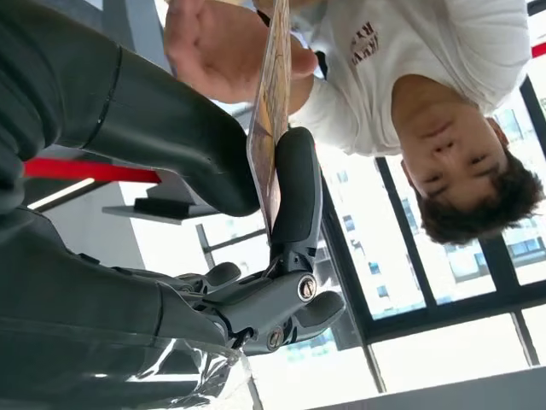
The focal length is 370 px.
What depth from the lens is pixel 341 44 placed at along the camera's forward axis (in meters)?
0.796

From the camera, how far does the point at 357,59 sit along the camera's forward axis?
2.542 ft

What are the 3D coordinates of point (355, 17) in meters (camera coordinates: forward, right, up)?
(0.763, 0.172, 0.390)

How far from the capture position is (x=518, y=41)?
591mm

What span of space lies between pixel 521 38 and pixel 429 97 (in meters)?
0.161

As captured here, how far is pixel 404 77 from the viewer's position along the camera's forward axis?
0.735m

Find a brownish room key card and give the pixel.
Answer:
[270, 111]

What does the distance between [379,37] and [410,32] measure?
61 mm

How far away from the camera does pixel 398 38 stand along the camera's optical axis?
2.373 feet

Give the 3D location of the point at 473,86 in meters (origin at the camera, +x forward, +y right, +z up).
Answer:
(0.667, 0.368, 0.217)

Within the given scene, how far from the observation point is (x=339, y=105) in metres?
0.791

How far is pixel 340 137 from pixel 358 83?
0.121 meters

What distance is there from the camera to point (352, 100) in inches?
31.62

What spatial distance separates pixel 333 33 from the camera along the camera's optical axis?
2.684 feet
